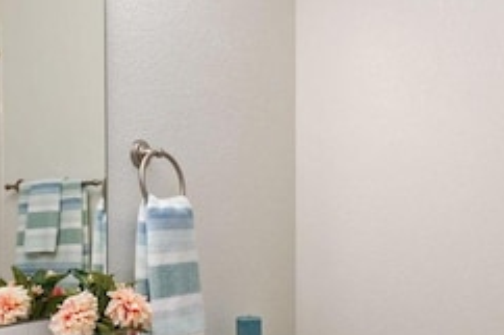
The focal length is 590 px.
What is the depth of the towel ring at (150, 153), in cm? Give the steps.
Opposite edges: (143, 139), (143, 200)
True size ≈ 14.1 cm
Apparent size = 200 − 139 = 61 px
Depth = focal length × true size / apparent size = 590 × 14.1 / 61 = 136.4 cm
